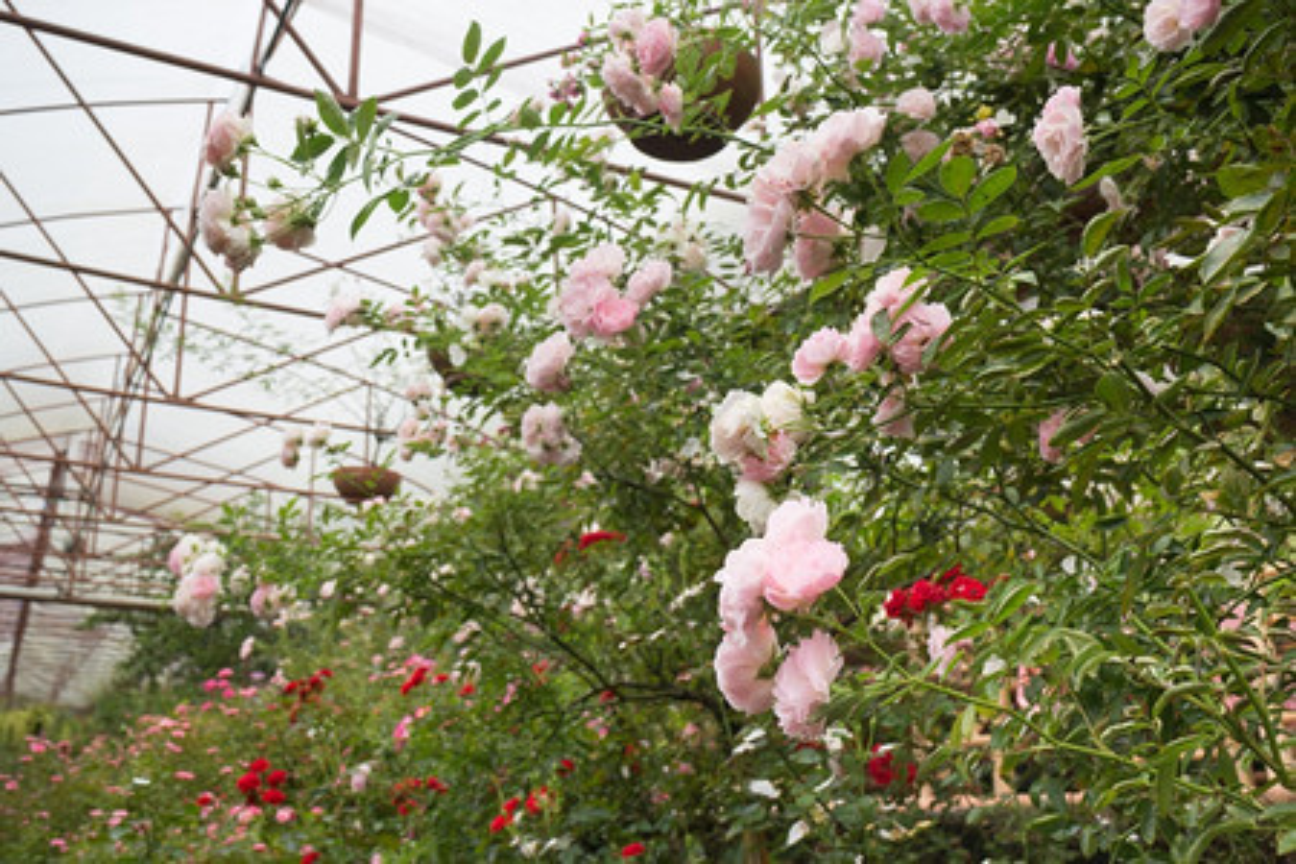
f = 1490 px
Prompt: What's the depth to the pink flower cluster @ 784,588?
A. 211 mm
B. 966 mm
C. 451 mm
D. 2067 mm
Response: B. 966 mm

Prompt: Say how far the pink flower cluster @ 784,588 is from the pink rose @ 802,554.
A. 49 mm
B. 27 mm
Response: B. 27 mm

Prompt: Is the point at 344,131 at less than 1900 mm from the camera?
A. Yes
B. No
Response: A. Yes

